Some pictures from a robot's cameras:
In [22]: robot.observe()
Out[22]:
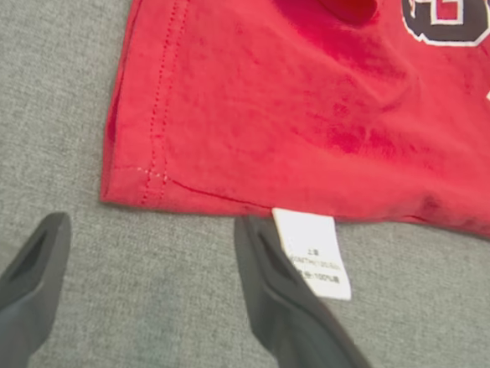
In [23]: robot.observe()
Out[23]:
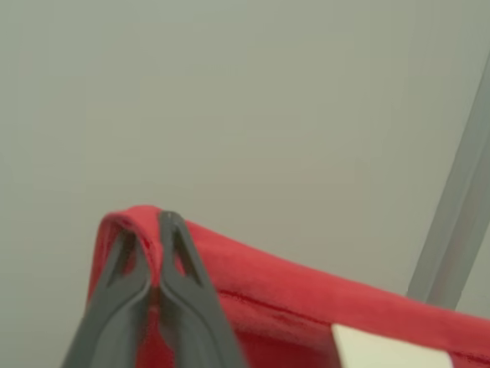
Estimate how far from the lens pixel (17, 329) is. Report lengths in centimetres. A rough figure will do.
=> About 36cm.
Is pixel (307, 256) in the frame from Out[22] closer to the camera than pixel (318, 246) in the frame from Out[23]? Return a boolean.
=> True
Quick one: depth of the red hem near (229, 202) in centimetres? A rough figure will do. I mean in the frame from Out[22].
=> About 14cm.
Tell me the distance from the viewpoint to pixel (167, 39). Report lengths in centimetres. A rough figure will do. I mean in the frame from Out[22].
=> About 14cm.
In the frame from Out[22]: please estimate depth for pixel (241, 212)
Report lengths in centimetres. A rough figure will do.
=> About 15cm.
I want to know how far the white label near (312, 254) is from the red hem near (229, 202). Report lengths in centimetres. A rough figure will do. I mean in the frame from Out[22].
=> About 4cm.
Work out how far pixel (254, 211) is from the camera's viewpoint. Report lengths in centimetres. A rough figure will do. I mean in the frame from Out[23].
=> About 40cm.
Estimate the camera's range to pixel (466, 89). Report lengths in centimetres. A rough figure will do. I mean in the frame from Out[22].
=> About 26cm.
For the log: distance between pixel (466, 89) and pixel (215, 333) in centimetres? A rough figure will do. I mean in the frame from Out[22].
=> About 21cm.
